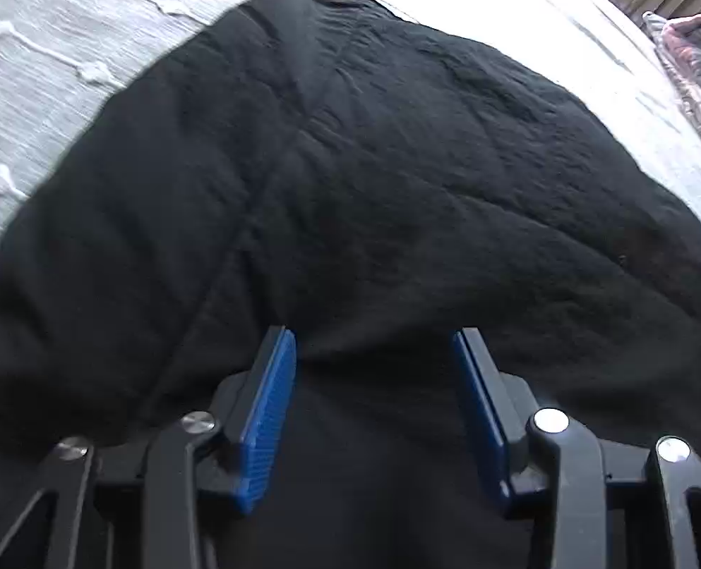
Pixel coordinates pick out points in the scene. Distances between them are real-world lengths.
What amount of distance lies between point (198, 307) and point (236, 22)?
127mm

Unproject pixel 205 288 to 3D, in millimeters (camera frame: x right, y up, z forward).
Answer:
(-43, -2, 125)

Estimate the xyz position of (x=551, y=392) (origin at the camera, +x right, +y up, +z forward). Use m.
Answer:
(0.074, -0.042, 0.146)

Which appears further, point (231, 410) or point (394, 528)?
point (394, 528)

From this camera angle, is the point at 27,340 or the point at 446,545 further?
the point at 446,545

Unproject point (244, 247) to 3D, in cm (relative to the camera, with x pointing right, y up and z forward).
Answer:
(-3.4, 1.1, 13.5)

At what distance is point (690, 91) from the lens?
30.06 inches

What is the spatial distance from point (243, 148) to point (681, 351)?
235mm

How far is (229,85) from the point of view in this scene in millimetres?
148

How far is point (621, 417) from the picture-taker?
151 millimetres

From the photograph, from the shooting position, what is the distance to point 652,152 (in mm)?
427

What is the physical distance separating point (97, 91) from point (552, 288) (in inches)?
8.20

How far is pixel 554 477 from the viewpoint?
0.061m

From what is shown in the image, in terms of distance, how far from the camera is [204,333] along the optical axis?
4.79 inches

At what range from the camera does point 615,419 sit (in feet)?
0.491

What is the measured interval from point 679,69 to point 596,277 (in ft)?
3.823

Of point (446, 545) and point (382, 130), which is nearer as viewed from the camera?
point (446, 545)

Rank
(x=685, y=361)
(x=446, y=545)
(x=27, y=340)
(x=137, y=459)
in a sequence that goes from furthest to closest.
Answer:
(x=685, y=361)
(x=446, y=545)
(x=27, y=340)
(x=137, y=459)

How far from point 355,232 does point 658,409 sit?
159 millimetres

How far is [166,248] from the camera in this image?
120 millimetres

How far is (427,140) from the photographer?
0.174 m

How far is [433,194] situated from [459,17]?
0.268 m

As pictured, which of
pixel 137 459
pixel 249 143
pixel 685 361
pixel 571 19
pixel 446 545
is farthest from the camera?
pixel 571 19
